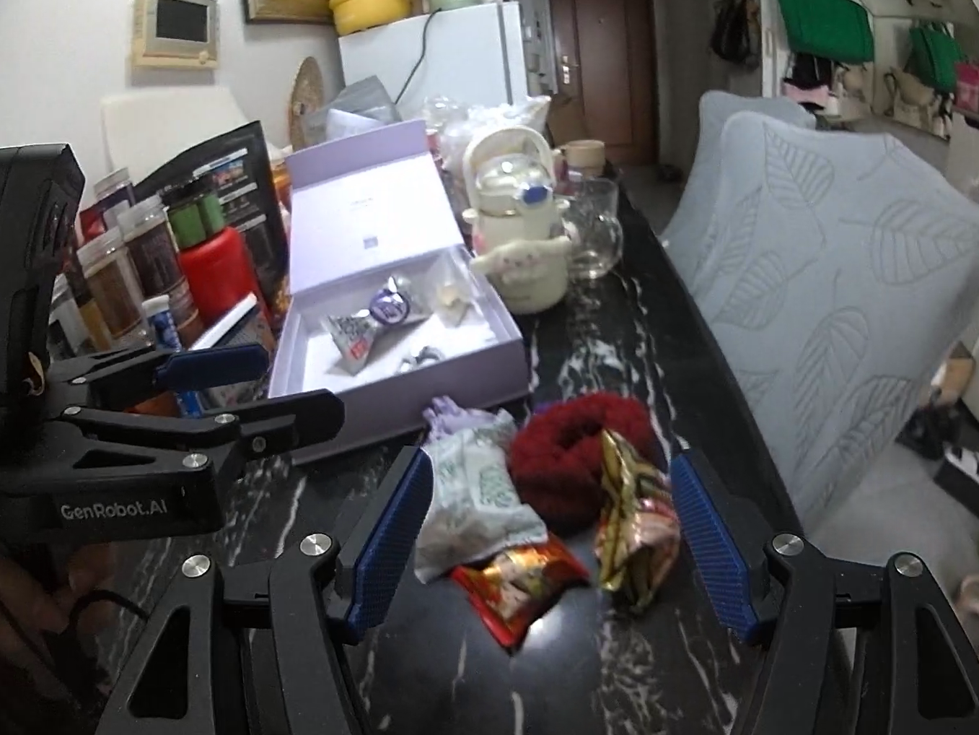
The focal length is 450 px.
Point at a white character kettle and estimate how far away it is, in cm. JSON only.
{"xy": [523, 245], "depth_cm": 41.7}
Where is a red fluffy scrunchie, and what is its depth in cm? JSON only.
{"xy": [555, 456], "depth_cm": 26.5}
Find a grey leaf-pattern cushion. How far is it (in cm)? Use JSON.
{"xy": [843, 268], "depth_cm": 38.0}
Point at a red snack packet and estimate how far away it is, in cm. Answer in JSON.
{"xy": [519, 583], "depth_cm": 21.2}
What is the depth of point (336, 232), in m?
0.519
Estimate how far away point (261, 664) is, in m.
0.177
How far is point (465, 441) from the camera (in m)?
0.268
